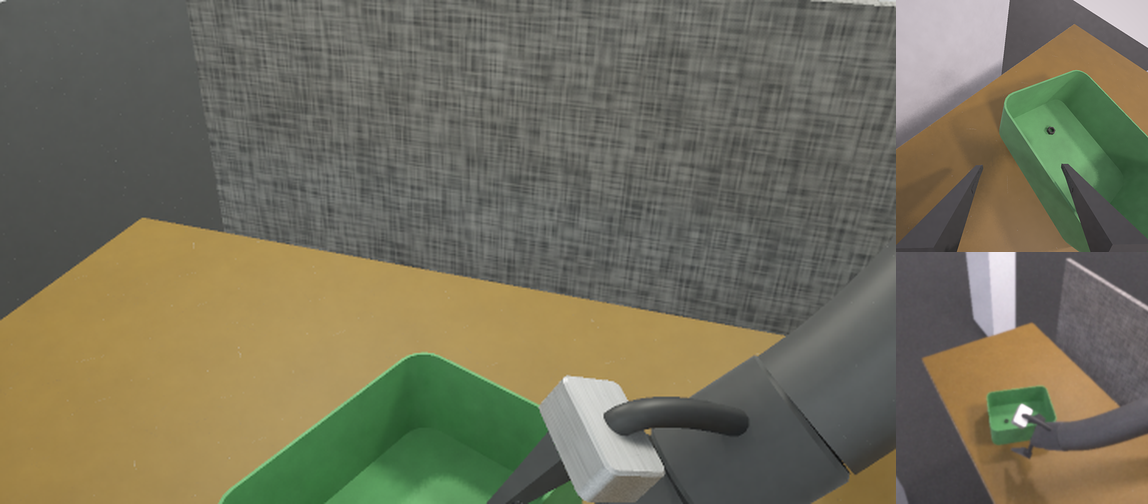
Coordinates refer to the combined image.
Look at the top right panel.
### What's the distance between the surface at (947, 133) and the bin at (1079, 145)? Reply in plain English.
Just about 227 mm.

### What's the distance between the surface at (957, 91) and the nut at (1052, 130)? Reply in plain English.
Just about 616 mm.

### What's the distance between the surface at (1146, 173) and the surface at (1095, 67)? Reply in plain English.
Just about 307 mm.

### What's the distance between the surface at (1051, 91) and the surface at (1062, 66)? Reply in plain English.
Just about 158 mm.

